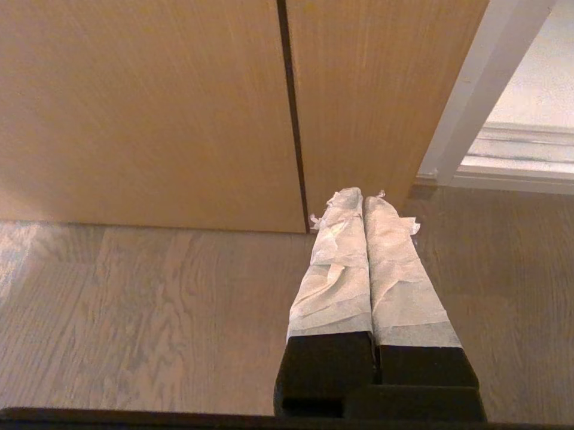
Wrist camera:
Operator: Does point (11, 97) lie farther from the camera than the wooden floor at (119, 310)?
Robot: Nope
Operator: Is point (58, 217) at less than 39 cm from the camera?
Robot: Nope
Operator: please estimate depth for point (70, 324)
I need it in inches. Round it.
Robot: Point (70, 324) sits about 29 in away.
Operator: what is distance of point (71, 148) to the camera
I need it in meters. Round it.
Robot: 0.54 m, roughly.
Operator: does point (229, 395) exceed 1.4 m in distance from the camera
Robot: Nope
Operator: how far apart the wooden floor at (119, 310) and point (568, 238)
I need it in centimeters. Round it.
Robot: That's roughly 87 cm.
